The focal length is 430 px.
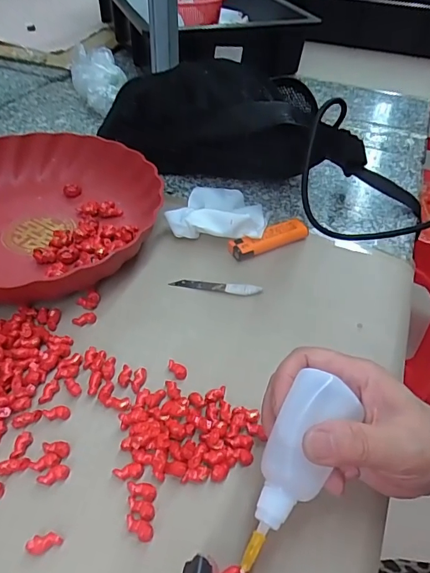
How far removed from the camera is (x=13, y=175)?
495 mm

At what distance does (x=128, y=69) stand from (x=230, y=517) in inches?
31.87

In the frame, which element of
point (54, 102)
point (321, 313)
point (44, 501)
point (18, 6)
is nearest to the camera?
point (44, 501)

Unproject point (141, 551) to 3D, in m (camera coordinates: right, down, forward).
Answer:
(-0.041, 0.146, 0.240)

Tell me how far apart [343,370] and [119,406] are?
6.00 inches

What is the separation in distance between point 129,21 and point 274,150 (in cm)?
45.7

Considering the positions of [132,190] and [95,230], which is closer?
[95,230]

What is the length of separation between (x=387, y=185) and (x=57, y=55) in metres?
0.673

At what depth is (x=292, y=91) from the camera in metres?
0.496

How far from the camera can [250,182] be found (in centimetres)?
52.3

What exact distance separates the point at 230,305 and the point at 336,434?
0.609ft

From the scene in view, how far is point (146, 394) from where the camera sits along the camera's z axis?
304mm

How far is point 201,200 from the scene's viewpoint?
0.463 m

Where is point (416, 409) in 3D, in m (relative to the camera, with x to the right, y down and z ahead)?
(0.108, 0.066, 0.231)

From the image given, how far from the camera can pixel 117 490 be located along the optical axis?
0.263 metres

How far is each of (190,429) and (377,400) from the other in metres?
0.121

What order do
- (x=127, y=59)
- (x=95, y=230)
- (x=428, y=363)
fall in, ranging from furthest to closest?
1. (x=428, y=363)
2. (x=127, y=59)
3. (x=95, y=230)

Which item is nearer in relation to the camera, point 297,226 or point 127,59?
point 297,226

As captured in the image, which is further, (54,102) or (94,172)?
(54,102)

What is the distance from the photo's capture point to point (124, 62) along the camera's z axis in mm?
855

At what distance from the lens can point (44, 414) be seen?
29.3 centimetres

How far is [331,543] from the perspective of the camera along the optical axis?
9.82 inches

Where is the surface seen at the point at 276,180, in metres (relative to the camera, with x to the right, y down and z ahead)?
(0.074, -0.128, 0.521)
